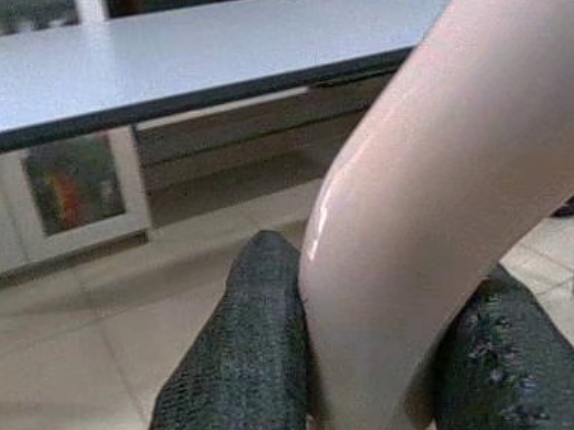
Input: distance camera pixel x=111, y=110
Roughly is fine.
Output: 686 millimetres from the camera.
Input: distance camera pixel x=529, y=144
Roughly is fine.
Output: 60 millimetres from the camera.
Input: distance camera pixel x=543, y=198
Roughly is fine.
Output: 64 millimetres from the camera.
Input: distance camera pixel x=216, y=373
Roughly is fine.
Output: 61 millimetres from the camera.
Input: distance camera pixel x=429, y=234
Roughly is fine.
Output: 65 millimetres from the camera.
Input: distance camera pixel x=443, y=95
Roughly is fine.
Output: 63 millimetres from the camera.
